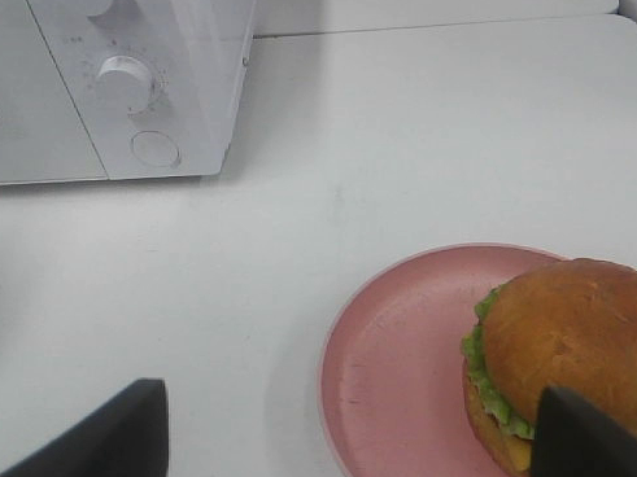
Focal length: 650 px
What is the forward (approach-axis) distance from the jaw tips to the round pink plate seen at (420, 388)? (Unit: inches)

approx. 8.6 in

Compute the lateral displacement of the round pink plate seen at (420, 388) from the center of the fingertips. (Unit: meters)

0.042 m right

